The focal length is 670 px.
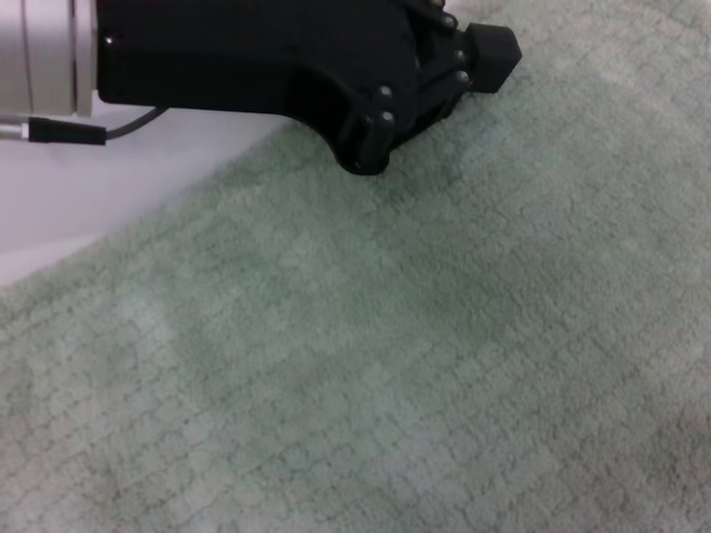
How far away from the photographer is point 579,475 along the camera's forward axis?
0.200 meters

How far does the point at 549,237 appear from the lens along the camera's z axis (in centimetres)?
23.3

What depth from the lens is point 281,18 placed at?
200 millimetres

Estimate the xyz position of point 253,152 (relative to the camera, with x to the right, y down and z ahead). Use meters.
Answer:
(-0.042, -0.045, 0.259)

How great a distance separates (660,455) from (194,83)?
0.570ft

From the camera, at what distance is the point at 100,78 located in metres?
0.183

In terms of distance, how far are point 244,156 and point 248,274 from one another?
51 millimetres

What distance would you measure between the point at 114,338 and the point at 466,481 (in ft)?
0.412

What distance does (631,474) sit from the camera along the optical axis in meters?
0.199

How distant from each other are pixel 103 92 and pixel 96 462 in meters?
0.114

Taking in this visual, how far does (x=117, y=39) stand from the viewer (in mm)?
177

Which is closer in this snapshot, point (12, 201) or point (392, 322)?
point (392, 322)

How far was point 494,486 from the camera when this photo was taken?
0.658 feet

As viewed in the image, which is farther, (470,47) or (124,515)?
(470,47)

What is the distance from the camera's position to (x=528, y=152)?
0.248 metres

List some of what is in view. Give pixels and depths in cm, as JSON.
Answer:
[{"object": "cloth", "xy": [389, 334], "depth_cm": 22.3}]

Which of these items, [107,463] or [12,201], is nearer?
[107,463]

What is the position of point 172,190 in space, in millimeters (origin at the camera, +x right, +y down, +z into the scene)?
(-72, -30, 255)
